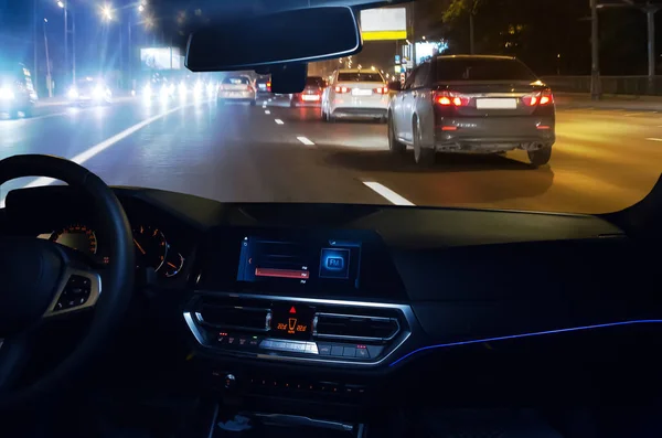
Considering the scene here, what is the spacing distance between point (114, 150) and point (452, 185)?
7417mm

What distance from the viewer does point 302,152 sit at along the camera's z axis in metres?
16.0

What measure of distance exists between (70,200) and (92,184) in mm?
923

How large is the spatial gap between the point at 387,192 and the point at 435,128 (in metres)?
2.60

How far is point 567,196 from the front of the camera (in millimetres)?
9555

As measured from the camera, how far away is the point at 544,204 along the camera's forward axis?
905 cm

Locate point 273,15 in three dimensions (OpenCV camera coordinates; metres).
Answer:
(-0.20, -0.68, 3.07)

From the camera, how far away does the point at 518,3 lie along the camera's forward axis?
49.0m

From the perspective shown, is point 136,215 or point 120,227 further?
point 136,215

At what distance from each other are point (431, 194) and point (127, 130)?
539 inches

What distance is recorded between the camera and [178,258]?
11.7 ft

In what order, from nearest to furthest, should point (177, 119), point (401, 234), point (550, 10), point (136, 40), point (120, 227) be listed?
point (120, 227) < point (401, 234) < point (136, 40) < point (177, 119) < point (550, 10)

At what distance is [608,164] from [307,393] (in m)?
10.6

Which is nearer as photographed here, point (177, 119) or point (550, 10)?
point (177, 119)

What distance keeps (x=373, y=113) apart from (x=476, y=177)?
13944 millimetres

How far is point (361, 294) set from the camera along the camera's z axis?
3045 millimetres

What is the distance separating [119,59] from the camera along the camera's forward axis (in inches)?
2539

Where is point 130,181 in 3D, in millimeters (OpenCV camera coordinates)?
(-2510, -470, 11430)

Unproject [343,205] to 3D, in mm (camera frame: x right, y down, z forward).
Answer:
(59, -61, 4230)

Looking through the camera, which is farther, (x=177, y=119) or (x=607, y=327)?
(x=177, y=119)

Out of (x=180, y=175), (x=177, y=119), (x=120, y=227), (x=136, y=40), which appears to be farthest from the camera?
(x=177, y=119)

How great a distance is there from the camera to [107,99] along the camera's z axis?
159 ft

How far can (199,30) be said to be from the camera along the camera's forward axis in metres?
3.29
